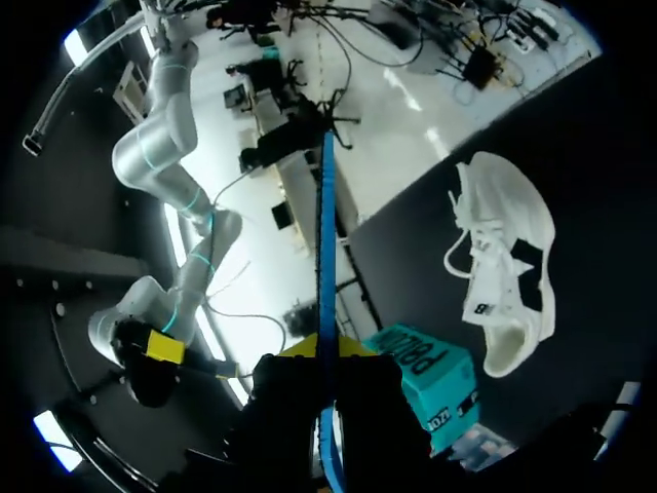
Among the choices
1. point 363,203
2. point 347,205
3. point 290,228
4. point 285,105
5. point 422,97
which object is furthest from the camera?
point 290,228

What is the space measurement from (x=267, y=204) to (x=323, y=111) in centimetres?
162.7

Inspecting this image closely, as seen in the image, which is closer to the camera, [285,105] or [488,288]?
[488,288]

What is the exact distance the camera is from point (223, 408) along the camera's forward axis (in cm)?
237.9

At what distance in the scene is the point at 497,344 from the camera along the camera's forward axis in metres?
0.210

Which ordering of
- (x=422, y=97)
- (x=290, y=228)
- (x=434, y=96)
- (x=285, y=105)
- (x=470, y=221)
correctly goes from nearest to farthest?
1. (x=470, y=221)
2. (x=434, y=96)
3. (x=422, y=97)
4. (x=285, y=105)
5. (x=290, y=228)

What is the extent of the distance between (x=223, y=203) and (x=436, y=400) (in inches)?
133.97

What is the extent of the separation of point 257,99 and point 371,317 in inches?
159.88

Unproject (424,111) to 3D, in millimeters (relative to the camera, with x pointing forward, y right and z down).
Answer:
(1019, 577, -851)

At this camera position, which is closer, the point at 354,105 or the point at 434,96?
the point at 434,96

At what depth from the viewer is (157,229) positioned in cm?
245.8

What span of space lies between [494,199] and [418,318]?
0.481 meters

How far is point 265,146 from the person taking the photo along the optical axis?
5.220ft

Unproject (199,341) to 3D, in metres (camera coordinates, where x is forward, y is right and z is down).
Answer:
(2.390, -1.760, 1.215)

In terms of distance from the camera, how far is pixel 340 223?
3.337m

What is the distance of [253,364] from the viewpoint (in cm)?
286.6

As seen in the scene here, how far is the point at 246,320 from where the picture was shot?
2.913 metres

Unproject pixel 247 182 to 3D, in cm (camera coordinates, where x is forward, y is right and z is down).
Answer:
(308.3, -126.0, -108.2)

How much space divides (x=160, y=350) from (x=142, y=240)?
137.36 inches

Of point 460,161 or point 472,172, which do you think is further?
point 460,161

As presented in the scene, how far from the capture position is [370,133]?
166.5 cm

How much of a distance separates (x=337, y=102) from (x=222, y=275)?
2.726 m

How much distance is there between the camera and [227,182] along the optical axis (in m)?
3.033
